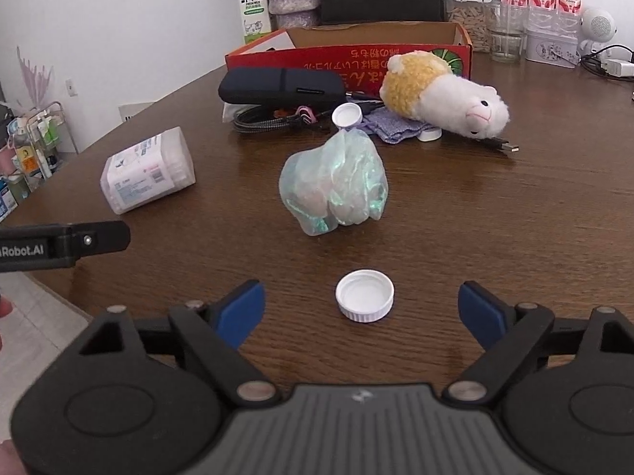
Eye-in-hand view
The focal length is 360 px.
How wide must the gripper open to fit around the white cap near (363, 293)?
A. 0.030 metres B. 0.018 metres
A

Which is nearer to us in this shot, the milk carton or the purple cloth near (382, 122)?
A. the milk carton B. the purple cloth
B

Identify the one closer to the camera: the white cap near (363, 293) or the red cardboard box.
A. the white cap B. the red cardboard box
A

